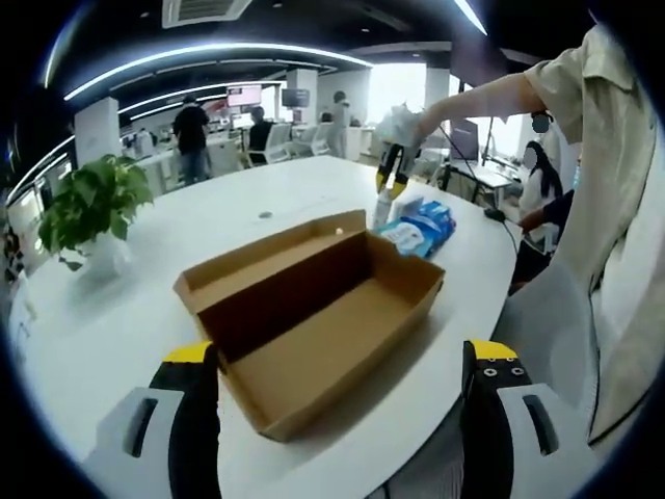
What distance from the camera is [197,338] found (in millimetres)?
261

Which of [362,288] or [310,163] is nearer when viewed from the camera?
[362,288]

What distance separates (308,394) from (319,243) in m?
0.299

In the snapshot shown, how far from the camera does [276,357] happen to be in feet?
0.841

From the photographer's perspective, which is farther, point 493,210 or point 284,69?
point 284,69

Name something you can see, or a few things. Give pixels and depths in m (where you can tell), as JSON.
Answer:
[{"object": "open brown cardboard shoe box", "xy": [312, 312], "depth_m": 0.324}, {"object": "leafy potted plant", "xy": [88, 213]}]

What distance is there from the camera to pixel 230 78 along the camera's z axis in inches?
165.93

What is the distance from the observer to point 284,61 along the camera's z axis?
3.957 m

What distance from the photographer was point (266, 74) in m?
4.677

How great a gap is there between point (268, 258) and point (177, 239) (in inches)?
12.24

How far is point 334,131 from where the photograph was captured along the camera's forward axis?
10.747 feet

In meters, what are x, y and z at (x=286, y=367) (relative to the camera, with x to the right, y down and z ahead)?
(-0.069, 0.153, 0.244)

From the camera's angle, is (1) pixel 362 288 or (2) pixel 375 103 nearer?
(1) pixel 362 288

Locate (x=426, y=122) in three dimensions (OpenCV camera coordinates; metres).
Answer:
(0.168, -0.244, 0.355)

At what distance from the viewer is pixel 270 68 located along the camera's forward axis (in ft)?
14.158

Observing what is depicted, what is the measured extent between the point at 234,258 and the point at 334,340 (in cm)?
23.3

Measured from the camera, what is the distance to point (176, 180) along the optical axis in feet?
7.522

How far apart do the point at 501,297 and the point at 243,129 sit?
138.43 inches
